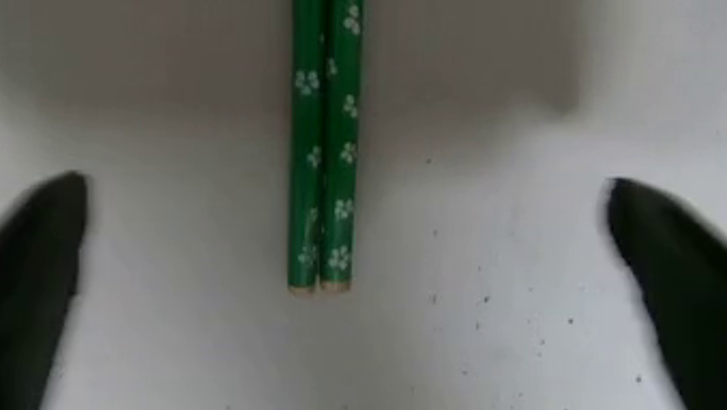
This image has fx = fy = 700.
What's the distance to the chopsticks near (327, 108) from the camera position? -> The camera is 5.9 in from the chopsticks near (327, 108).
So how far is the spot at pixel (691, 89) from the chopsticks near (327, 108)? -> 3.1 in
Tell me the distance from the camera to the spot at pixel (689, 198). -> I'd estimate 6.5 in.
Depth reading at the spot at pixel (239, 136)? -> The camera is 6.0 in from the spot at pixel (239, 136).
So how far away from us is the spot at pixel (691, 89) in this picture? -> Approximately 6.2 in.
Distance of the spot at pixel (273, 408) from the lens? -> About 6.9 in.
